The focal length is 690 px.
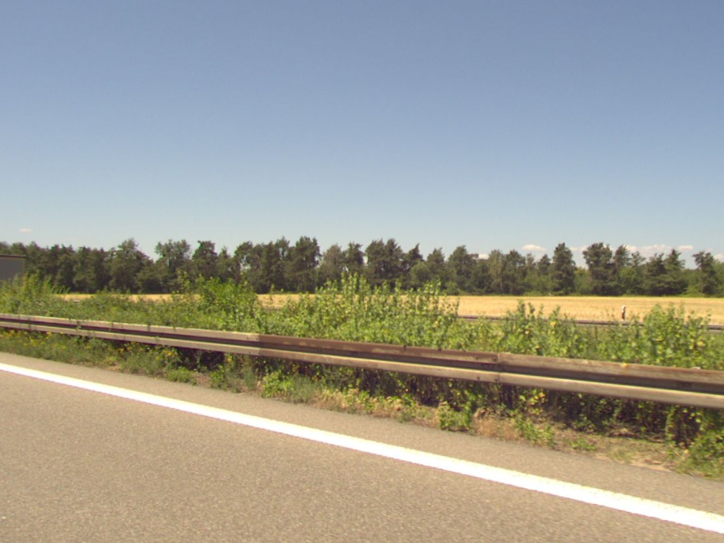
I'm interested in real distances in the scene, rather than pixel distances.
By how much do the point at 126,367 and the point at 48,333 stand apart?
3.76m

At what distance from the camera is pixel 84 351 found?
1344 centimetres

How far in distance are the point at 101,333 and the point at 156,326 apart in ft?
6.19

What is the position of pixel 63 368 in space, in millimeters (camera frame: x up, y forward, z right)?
(-1583, 12106, -4979)

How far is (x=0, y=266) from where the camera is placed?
5077 cm

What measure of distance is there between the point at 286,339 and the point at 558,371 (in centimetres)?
391

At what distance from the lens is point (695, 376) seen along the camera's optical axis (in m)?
5.46

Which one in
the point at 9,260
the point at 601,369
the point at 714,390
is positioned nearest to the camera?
the point at 714,390

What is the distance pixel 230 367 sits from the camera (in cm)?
1192

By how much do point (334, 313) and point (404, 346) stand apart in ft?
6.17

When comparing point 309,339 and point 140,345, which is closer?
point 309,339

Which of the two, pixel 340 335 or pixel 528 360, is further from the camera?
pixel 340 335

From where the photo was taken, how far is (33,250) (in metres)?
52.8

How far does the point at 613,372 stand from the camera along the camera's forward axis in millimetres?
5949

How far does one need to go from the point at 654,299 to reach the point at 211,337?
6266 mm

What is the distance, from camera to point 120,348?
13516mm

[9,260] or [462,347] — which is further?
[9,260]

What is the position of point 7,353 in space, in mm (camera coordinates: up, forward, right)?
(-1635, 14984, -7271)

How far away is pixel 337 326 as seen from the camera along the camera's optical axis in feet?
34.2

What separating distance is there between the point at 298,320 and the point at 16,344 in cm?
831

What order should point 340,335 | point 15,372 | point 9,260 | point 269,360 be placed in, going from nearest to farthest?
point 340,335, point 269,360, point 15,372, point 9,260

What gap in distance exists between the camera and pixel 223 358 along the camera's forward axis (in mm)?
11471

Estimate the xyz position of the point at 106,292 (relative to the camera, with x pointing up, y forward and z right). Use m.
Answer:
(-0.45, 16.12, -5.69)
